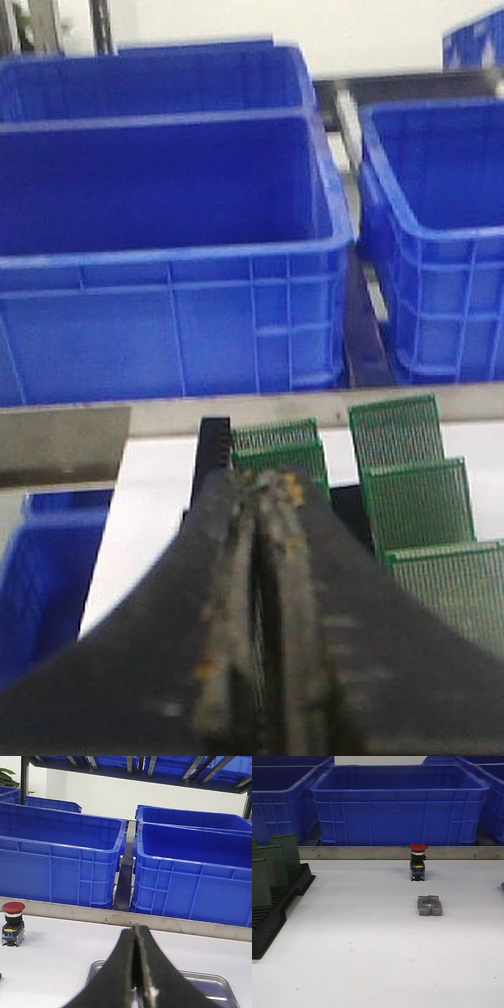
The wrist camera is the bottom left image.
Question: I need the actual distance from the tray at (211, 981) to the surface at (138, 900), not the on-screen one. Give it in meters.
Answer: 0.230 m

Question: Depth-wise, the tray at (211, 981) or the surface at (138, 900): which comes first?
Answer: The tray at (211, 981)

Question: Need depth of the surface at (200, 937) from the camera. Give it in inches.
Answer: 23.6 in

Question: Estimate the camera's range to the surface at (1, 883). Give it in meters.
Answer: 0.599 m

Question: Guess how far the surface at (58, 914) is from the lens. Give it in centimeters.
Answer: 60.7 cm

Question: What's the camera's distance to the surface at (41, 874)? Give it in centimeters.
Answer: 58.2 cm

